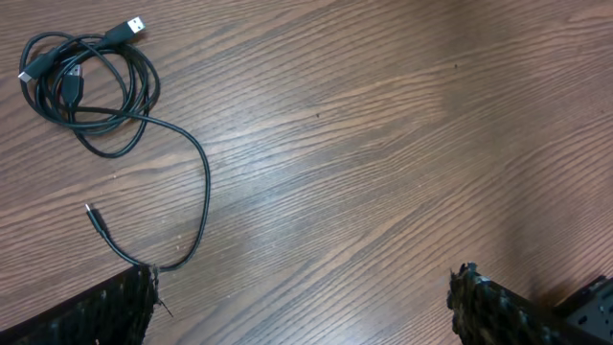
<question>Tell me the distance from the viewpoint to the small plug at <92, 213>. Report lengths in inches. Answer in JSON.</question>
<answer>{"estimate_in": 11.7}</answer>
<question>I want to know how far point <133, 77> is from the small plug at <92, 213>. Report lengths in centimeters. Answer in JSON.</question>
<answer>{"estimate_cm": 14.3}</answer>
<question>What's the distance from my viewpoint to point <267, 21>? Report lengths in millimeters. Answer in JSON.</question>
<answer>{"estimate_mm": 368}</answer>
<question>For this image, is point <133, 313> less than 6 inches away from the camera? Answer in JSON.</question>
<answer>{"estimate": true}</answer>
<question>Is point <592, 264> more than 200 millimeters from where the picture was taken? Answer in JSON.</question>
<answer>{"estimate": true}</answer>
